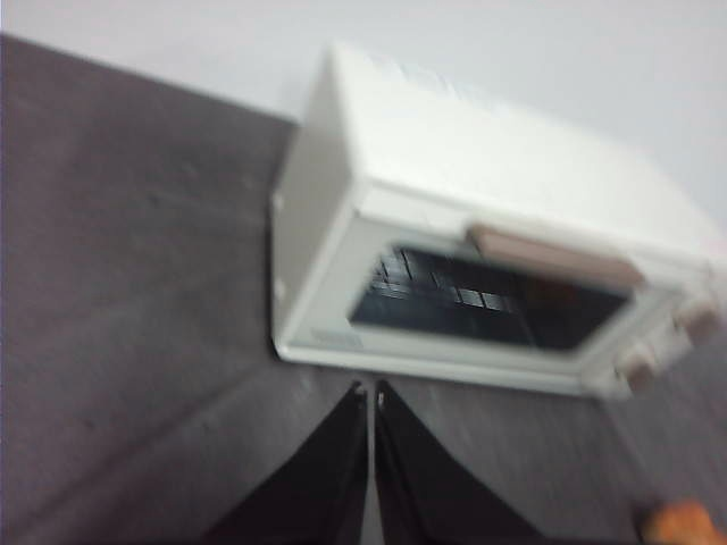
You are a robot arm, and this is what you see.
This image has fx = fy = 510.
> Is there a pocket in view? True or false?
false
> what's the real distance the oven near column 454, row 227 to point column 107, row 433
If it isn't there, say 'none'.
254 mm
